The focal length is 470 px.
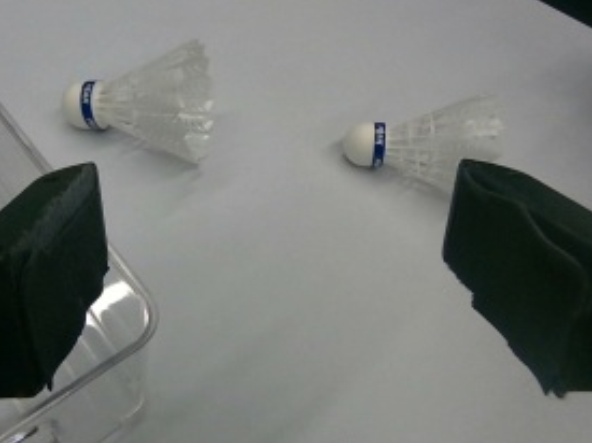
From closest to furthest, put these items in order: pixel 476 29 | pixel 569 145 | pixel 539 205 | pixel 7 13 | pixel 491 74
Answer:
1. pixel 539 205
2. pixel 7 13
3. pixel 569 145
4. pixel 491 74
5. pixel 476 29

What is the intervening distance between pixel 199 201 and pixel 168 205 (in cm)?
1.6

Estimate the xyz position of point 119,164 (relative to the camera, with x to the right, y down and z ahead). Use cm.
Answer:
(-9.6, -3.1, 24.5)

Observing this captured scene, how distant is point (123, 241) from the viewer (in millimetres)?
218

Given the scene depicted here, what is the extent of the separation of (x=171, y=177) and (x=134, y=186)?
21 mm

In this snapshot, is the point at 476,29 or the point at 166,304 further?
the point at 476,29

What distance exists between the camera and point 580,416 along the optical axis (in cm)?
23.0

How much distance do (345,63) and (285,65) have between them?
51 millimetres

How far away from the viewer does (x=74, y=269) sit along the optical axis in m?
0.08

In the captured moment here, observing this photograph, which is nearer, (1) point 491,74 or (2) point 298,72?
(2) point 298,72

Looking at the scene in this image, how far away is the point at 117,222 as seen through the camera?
22.3cm

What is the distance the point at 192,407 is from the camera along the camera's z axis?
0.605 ft

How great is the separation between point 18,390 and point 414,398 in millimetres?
179

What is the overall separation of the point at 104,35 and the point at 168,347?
229mm

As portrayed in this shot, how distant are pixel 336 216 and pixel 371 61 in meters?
0.17

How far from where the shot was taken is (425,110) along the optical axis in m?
0.35

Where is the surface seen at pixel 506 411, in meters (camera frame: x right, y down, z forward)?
(0.093, 0.085, 0.222)

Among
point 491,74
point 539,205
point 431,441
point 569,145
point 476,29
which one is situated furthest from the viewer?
point 476,29

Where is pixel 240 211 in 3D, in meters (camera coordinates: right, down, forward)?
(-0.030, -0.005, 0.248)

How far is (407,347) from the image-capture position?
0.746 feet

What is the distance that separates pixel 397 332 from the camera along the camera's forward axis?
0.756ft

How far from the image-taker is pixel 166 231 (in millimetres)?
228

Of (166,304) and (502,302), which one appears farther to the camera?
(166,304)
